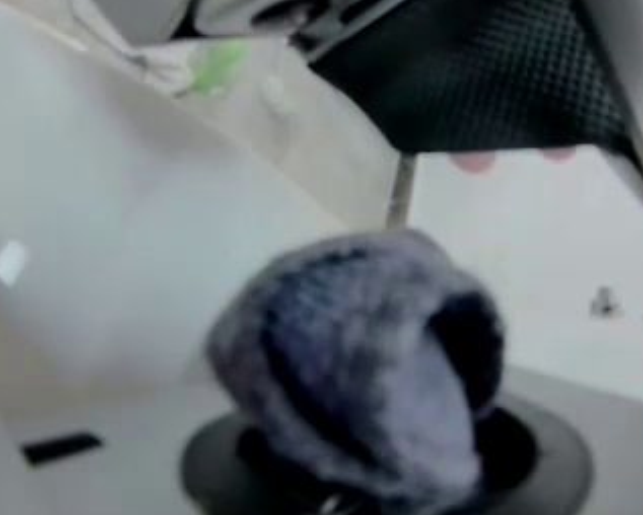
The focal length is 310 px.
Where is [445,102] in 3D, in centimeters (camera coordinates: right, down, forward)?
(3.7, -4.7, 8.1)

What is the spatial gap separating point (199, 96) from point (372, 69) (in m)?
0.600

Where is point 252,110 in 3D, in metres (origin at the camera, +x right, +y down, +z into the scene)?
(-0.164, -0.323, 0.644)

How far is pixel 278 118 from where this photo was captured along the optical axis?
697 mm

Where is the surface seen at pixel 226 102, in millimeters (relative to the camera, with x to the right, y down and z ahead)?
(-212, -319, 599)

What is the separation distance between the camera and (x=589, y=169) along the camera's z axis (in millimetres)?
526

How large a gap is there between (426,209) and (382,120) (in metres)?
0.796

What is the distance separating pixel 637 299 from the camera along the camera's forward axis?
0.369 meters

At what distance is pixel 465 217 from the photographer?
72.9 centimetres

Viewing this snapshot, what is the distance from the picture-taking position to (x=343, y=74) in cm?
8.9

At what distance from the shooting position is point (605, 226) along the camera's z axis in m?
0.460

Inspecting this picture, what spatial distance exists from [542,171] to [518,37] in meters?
0.766

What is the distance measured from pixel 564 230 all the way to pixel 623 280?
17.0cm

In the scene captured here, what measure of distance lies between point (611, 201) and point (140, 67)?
966 millimetres

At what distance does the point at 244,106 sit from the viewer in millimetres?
631

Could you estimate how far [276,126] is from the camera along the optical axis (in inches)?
27.30

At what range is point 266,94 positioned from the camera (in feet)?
2.165
